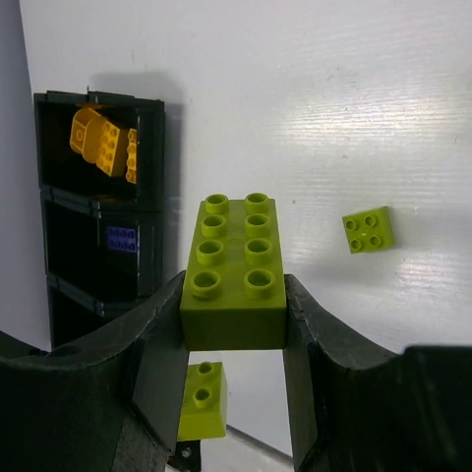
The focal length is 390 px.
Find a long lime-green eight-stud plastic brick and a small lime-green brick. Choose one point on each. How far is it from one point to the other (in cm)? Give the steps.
Long lime-green eight-stud plastic brick: pixel (234, 290), depth ~ 12.3 cm
Small lime-green brick: pixel (203, 413), depth ~ 18.4 cm
Difference across the image ~ 7.0 cm
Depth difference = 18.4 - 12.3 = 6.1 cm
Total distance = sqrt(difference across the image**2 + depth difference**2) = sqrt(7.0**2 + 6.1**2) = 9.3 cm
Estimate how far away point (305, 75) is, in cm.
33.1
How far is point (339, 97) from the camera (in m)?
0.316
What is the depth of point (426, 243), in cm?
29.5
